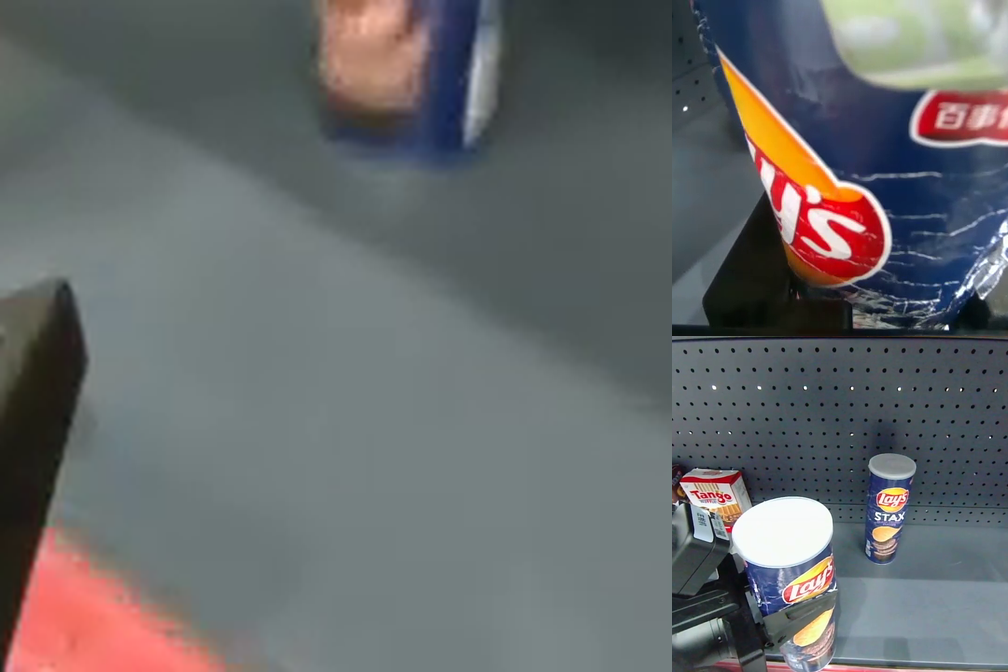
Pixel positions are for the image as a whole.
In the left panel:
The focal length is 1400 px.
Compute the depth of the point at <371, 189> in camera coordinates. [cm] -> About 44.7 cm.
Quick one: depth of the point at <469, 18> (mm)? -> About 441 mm.
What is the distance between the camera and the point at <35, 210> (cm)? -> About 44.7 cm.
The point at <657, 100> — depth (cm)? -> About 47.1 cm.
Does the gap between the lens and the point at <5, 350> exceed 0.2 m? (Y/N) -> N.
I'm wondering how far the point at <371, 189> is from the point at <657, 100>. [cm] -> About 10.7 cm.
